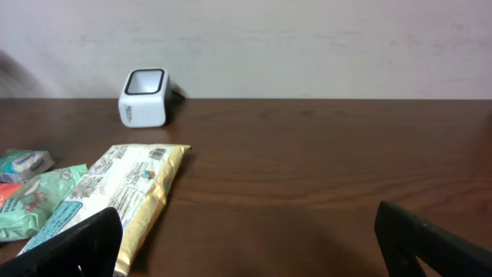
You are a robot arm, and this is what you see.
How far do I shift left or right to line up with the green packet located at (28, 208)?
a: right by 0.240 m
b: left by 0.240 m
b: left by 0.240 m
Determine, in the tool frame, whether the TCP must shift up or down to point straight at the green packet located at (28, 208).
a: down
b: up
a: down
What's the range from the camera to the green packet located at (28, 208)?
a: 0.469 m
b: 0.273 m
b: 0.273 m
